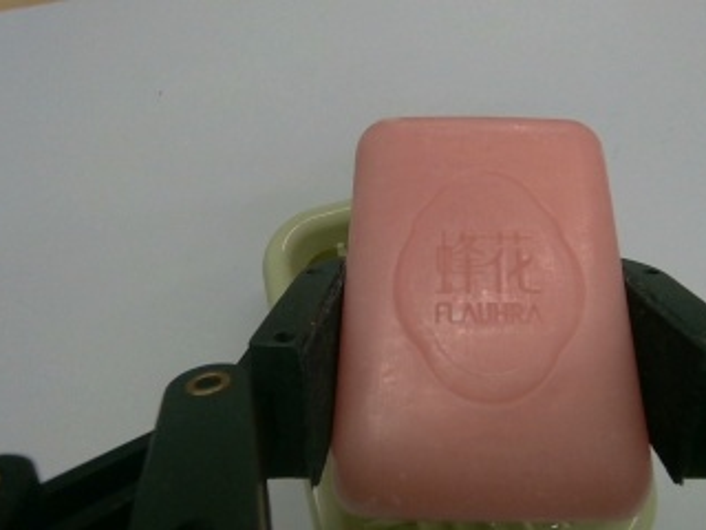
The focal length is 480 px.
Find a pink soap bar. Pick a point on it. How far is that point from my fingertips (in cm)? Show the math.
Where the fingertips would meet: at (466, 297), depth ≈ 11.4 cm
Pink soap bar: at (493, 431), depth ≈ 6.7 cm
Ahead = object depth - fingertip depth = 6.7 - 11.4 = -4.7 cm
Right of the fingertips ≈ 0.0 cm
Down from the fingertips ≈ 1.6 cm
Straight-line distance = √(ahead² + right² + down²) = √((-4.7)² + 0.0² + 1.6²) = 5.0 cm
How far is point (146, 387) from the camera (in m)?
0.160
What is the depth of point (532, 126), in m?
0.083
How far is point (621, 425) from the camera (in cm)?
6.9
